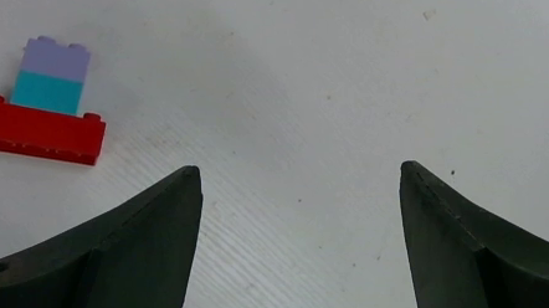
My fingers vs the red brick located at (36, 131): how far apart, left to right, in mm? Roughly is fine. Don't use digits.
One hundred forty millimetres to the left.
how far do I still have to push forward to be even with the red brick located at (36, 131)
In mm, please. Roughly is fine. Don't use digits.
Seventy-four millimetres.
